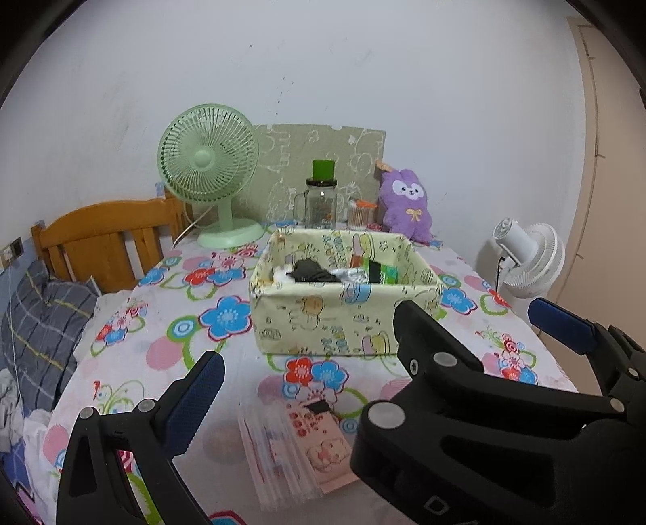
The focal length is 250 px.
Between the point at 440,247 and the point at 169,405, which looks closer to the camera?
the point at 169,405

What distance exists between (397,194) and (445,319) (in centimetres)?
37.8

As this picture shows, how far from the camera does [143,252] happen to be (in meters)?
0.658

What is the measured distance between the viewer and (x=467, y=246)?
2.648ft

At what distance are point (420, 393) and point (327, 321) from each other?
0.189m

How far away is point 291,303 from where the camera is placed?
23.0 centimetres

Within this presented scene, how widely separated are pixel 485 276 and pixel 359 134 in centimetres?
74.5

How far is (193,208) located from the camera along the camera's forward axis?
0.643 meters

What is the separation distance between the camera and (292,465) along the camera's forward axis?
154 mm

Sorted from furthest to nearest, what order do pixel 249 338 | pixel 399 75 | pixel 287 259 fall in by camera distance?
pixel 399 75 > pixel 287 259 > pixel 249 338

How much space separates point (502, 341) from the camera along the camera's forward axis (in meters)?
0.294

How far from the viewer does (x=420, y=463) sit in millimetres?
35

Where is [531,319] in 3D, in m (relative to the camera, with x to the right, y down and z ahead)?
(0.137, 0.024, 0.122)

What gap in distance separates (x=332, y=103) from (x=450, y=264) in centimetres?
51.3

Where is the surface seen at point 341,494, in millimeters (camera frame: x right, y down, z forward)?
(12, 169, 144)

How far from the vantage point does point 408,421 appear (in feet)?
0.148

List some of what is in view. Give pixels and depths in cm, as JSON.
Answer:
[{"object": "cotton-swab tub", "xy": [359, 213], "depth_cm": 62.9}, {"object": "pink tissue pack", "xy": [319, 440], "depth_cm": 18.2}, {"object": "pale yellow fabric basket", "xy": [323, 323], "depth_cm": 24.6}, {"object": "dark cloth", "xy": [313, 273], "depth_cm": 28.3}, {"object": "green lid", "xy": [324, 169], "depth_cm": 52.1}, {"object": "purple plush bunny", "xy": [405, 204], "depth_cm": 58.6}]

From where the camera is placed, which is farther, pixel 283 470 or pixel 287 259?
pixel 287 259
